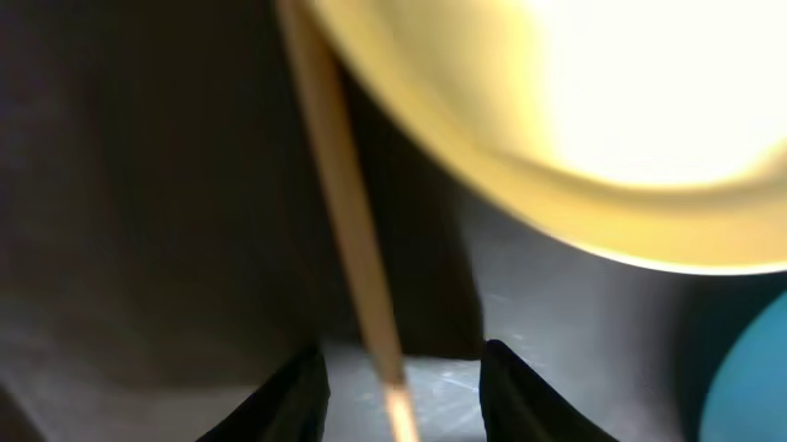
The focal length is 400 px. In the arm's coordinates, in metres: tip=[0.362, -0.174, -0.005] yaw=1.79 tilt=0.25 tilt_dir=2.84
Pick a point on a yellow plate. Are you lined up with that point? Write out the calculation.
Yellow plate: pixel (498, 100)
Going straight down, the gripper lands at: (392, 362)
Offset right in the image ≈ 0.020 m
Offset up in the image ≈ 0.060 m
Image right, in the arm's axes = (cos(yaw), sin(yaw)) = (cos(1.79), sin(1.79)) = (-0.217, 0.976)
Image up, in the arm's axes = (-sin(yaw), cos(yaw)) = (-0.976, -0.217)
Move = offset right × image right + offset up × image up = 0.020 × (-0.217, 0.976) + 0.060 × (-0.976, -0.217) = (-0.063, 0.007) m
New position = tip + move = (0.362, -0.174) + (-0.063, 0.007) = (0.299, -0.167) m
Length of the move = √((-0.063)² + 0.007²) = 0.063 m
Lined up (within 0.02 m)? 0.063 ≥ 0.02, so no
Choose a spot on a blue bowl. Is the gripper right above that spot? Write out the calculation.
Blue bowl: pixel (744, 415)
Going straight down, the gripper lands at: (392, 362)
Offset right in the image ≈ 0.084 m
Offset up in the image ≈ -0.013 m
Image right, in the arm's axes = (cos(yaw), sin(yaw)) = (cos(1.79), sin(1.79)) = (-0.217, 0.976)
Image up, in the arm's axes = (-sin(yaw), cos(yaw)) = (-0.976, -0.217)
Move = offset right × image right + offset up × image up = 0.084 × (-0.217, 0.976) + (-0.013) × (-0.976, -0.217) = (-0.006, 0.085) m
New position = tip + move = (0.362, -0.174) + (-0.006, 0.085) = (0.356, -0.089) m
Length of the move = √((-0.006)² + 0.085²) = 0.085 m
Lined up (within 0.02 m)? 0.085 ≥ 0.02, so no
